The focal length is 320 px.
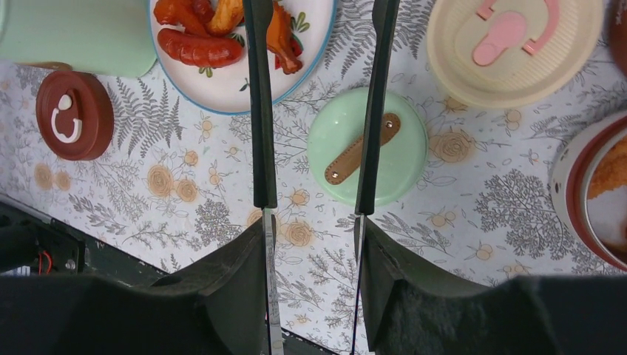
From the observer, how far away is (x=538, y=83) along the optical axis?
0.236 metres

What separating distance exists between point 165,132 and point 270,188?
0.306 metres

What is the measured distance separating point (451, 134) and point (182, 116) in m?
0.287

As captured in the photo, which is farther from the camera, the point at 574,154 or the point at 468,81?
the point at 468,81

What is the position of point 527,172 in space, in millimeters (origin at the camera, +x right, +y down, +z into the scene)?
(174, -7, 262)

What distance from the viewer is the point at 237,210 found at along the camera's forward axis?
35.8 centimetres

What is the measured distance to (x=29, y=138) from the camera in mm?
457

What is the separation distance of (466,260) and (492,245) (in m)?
0.026

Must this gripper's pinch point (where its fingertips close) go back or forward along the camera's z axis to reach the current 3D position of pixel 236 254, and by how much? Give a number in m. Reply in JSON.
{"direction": "back", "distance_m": 0.057}

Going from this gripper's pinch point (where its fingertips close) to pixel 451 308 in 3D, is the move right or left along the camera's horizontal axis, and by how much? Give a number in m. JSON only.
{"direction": "right", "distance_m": 0.020}

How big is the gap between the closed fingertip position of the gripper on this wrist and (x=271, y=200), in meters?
0.032

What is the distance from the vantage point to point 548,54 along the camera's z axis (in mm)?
231

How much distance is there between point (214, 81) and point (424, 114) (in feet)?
0.699

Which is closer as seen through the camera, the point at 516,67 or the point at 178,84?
the point at 516,67

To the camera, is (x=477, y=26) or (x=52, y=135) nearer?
(x=477, y=26)

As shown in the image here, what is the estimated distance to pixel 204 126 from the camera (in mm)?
357

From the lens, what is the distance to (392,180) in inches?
10.84

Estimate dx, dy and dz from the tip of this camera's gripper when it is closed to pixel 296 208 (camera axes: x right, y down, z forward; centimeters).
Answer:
(-2.0, 1.1, 18.5)

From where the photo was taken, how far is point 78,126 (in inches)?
15.56

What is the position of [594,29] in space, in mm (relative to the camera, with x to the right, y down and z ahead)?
(192, -105, 220)

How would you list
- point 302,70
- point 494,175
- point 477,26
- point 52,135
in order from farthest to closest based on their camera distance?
point 52,135
point 302,70
point 494,175
point 477,26

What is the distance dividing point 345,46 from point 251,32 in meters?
0.193

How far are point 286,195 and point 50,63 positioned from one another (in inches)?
9.87

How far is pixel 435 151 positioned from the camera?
0.927ft

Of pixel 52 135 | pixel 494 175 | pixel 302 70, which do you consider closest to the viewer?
pixel 494 175

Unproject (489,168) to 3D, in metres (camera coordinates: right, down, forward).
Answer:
(0.147, -0.010, 0.271)

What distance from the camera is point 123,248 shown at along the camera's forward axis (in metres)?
0.426
